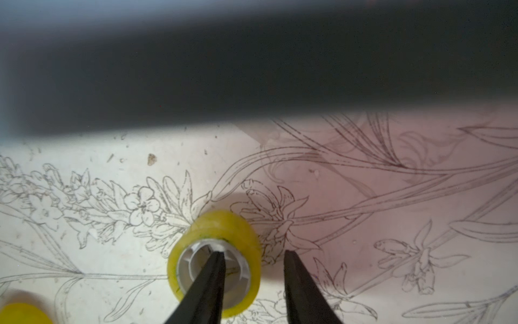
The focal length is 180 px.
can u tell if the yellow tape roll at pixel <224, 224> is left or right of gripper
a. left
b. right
a. left

